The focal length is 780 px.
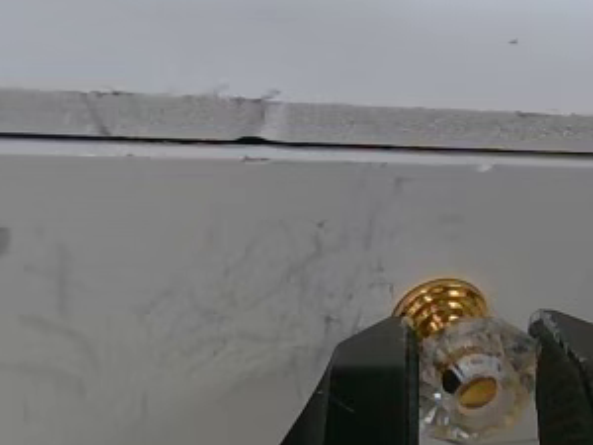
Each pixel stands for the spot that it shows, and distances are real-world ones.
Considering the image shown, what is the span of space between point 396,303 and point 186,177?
0.032 m

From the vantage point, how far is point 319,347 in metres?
0.105

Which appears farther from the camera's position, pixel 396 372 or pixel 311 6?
pixel 311 6

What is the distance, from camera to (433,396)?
0.094 metres

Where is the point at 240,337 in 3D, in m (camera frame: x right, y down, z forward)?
(-0.007, 0.015, 0.102)

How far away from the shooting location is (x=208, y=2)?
0.407ft

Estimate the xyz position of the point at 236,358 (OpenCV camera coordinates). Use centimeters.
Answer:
(-0.8, 1.8, 10.4)

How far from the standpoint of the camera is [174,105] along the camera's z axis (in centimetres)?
8.9

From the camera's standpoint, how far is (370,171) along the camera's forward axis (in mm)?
94

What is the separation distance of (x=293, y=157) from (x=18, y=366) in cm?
4.3

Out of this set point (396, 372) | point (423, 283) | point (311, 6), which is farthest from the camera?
point (311, 6)

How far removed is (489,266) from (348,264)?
19 millimetres

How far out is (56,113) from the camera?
0.088 m

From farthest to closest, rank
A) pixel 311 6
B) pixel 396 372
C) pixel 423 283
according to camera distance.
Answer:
pixel 311 6 > pixel 423 283 > pixel 396 372

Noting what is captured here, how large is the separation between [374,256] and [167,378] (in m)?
0.032

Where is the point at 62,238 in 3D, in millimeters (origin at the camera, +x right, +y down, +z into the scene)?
(-27, 2, 94)

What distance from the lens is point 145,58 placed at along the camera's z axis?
0.097 metres

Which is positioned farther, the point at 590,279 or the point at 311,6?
the point at 311,6

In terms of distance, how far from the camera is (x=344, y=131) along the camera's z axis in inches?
3.65

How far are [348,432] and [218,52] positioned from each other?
54 millimetres

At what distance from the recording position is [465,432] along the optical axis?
0.096 m

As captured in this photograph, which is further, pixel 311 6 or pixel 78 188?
pixel 311 6

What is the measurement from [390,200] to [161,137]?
0.028m
